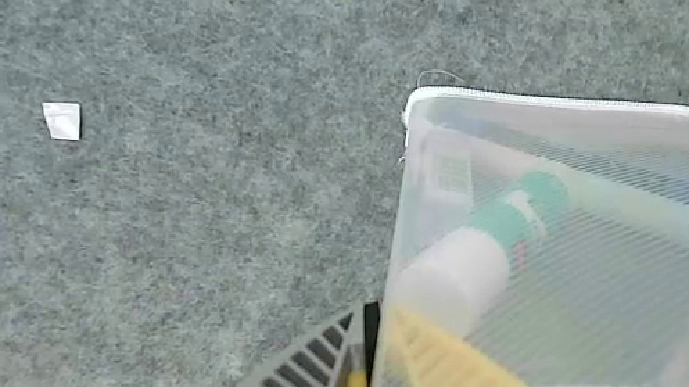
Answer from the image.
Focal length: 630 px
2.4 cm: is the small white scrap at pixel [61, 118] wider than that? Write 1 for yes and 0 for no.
0
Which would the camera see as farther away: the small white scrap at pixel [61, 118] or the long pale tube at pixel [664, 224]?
the small white scrap
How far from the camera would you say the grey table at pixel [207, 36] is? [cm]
around 25.0 cm
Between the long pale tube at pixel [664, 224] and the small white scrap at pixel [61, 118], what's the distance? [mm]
around 226 mm
